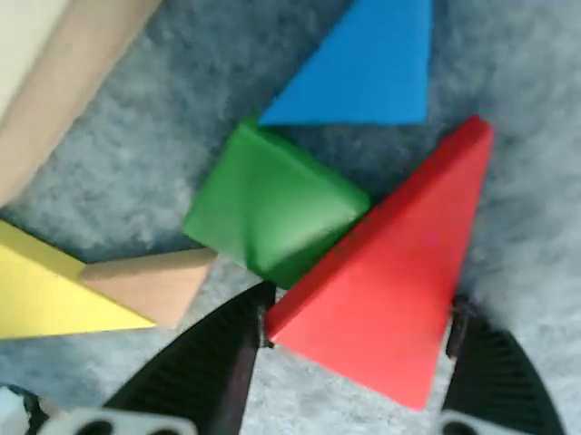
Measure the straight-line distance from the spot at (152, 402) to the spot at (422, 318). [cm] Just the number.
6.5
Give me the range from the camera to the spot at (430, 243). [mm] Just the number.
91
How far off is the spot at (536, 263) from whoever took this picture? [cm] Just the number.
10.2
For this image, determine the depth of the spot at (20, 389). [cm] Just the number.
18.3
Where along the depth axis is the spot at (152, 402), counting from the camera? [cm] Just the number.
7.8
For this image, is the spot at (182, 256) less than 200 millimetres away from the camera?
Yes.
